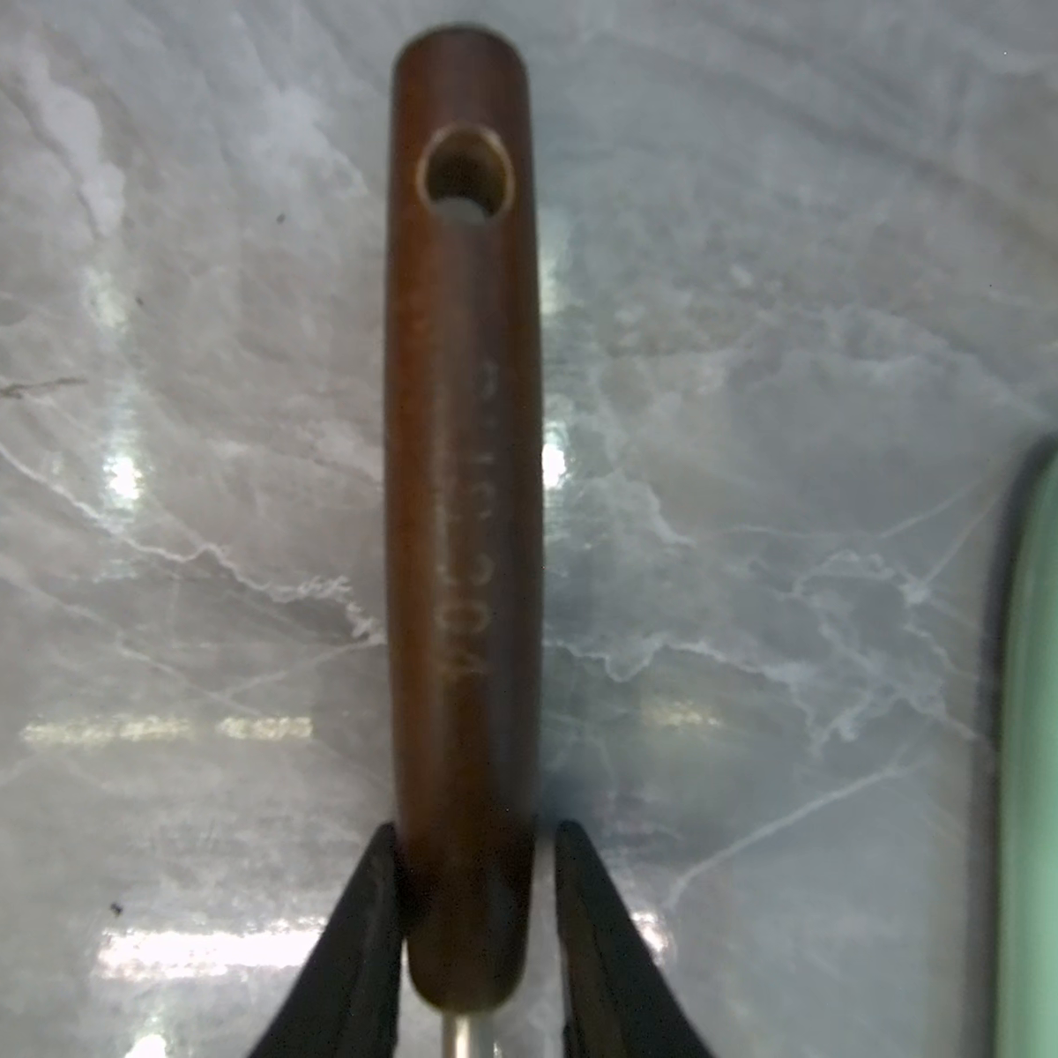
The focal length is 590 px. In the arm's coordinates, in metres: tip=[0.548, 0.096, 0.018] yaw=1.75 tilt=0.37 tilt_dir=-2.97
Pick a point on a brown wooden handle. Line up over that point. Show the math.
Brown wooden handle: pixel (467, 872)
Spot straight below the gripper: (485, 855)
Error right in the image ~ -0.002 m
Error up in the image ~ 0.010 m (as if seen from straight overhead; perspective puts the point's pixel below the landing spot)
Image right, in the arm's axes = (cos(yaw), sin(yaw)) = (cos(1.75), sin(1.75)) = (-0.178, 0.984)
Image up, in the arm's axes = (-sin(yaw), cos(yaw)) = (-0.984, -0.178)
Move = error right * image right + error up * image up = -0.002 * (-0.178, 0.984) + 0.010 * (-0.984, -0.178) = (-0.009, -0.004) m
Goal = tip + move = (0.548, 0.096) + (-0.009, -0.004) = (0.539, 0.092) m
Distance to move = sqrt((-0.009)**2 + (-0.004)**2) = 0.010 m
Lined up already (within 0.02 m)? 0.010 < 0.02, so yes
